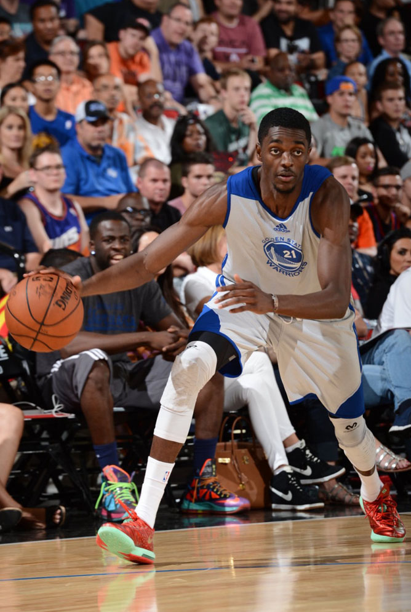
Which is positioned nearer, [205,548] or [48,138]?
[205,548]

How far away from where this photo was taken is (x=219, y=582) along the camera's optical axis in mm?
5042

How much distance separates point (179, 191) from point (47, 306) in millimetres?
8863

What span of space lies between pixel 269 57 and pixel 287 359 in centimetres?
1374

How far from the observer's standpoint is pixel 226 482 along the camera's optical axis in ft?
30.8

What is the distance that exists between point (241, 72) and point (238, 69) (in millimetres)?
371

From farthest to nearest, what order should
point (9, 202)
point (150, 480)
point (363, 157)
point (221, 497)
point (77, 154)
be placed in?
point (363, 157) > point (77, 154) > point (9, 202) > point (221, 497) > point (150, 480)

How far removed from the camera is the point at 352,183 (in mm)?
14297

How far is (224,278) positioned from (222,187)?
444mm

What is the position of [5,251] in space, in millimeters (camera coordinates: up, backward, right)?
(350, -10759, -1275)

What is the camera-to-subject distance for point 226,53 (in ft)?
63.7

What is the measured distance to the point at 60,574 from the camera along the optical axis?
5574 mm

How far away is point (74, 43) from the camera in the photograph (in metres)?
15.6

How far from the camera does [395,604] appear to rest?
4.16 meters

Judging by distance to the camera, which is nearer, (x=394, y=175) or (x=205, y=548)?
(x=205, y=548)

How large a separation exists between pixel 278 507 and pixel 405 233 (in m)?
3.54

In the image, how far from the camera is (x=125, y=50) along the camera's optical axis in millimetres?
16847

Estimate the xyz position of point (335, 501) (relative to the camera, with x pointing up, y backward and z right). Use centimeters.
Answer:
(-110, -950, 73)

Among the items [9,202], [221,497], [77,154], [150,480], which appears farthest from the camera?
[77,154]

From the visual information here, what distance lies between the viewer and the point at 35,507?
345 inches

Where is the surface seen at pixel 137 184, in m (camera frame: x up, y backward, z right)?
(1.04, -14.31, -0.58)

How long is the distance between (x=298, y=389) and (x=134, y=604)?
2.21m

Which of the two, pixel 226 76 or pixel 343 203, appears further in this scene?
pixel 226 76
